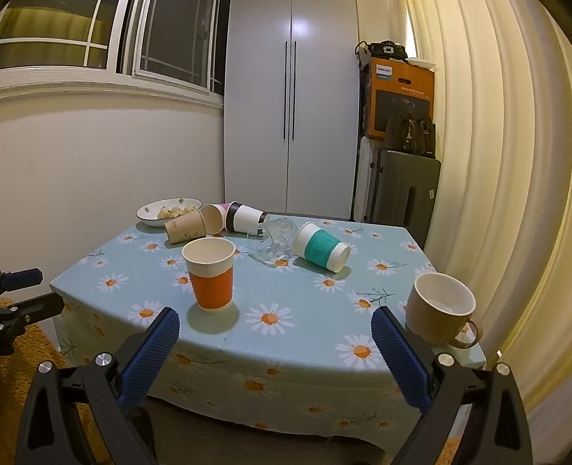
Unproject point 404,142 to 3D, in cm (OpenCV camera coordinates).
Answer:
(63.7, -48.5, 110.2)

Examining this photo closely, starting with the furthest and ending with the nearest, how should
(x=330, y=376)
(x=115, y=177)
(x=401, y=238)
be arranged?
(x=115, y=177) > (x=401, y=238) > (x=330, y=376)

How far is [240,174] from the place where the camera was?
5.937ft

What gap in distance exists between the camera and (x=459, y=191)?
1.009 meters

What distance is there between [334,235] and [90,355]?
2.151 feet

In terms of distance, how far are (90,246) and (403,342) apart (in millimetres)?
963

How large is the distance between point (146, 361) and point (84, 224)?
0.873m

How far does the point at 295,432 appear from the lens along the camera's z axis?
0.324 meters

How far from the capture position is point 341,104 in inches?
59.38

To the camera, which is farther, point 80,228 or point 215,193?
point 215,193

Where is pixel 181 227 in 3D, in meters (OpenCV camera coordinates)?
(-0.231, -0.013, 0.496)

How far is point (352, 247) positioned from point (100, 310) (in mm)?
521

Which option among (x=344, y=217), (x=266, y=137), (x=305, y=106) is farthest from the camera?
(x=344, y=217)

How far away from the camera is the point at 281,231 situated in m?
0.494

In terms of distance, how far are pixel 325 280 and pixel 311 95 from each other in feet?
5.051

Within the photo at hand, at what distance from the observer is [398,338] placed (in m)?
0.082

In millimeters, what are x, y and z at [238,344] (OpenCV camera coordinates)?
(-57, 137, 268)

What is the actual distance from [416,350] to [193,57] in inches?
69.15

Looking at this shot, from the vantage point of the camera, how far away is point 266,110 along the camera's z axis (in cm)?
159.9

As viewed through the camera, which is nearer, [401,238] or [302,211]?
[401,238]

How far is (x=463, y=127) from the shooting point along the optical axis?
2.920 ft

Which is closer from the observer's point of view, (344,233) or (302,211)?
(344,233)

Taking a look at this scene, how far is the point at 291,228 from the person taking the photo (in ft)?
1.605
